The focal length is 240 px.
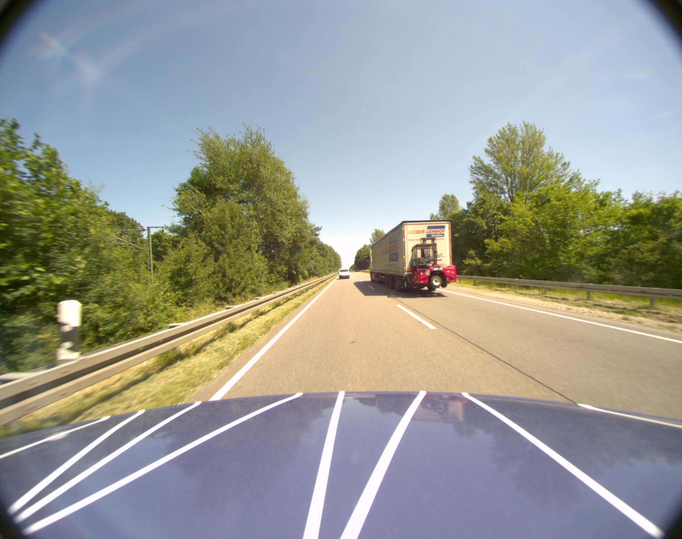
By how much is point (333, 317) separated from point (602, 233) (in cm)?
1972

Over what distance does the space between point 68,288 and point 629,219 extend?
2268 cm

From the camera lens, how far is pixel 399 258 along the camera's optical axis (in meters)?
13.6

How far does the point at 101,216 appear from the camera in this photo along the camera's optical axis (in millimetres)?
5373

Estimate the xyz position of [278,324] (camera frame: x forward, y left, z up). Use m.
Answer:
(7.57, 2.01, -1.65)

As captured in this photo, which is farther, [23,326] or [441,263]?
[441,263]

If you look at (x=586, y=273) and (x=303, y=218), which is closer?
(x=586, y=273)

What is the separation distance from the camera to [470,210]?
30141 mm

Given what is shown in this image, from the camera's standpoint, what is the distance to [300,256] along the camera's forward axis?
25847 mm

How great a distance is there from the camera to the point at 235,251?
1325cm

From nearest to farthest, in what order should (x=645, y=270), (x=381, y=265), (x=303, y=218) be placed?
(x=645, y=270) → (x=381, y=265) → (x=303, y=218)

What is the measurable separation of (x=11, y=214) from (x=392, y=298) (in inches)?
476

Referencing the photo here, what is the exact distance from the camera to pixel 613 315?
8148 millimetres

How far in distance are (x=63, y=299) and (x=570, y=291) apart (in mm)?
16181

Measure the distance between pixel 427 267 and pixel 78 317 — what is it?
11115mm

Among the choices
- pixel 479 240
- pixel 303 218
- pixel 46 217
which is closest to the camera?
pixel 46 217

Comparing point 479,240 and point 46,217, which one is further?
point 479,240

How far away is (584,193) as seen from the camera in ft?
47.8

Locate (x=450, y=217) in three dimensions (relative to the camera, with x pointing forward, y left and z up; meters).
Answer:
(11.06, -4.99, 2.50)

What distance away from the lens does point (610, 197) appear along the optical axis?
15.3 metres

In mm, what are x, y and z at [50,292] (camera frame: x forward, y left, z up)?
(3966, 4832, -342)

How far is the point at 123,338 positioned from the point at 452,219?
12066mm

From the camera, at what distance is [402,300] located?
11769 mm
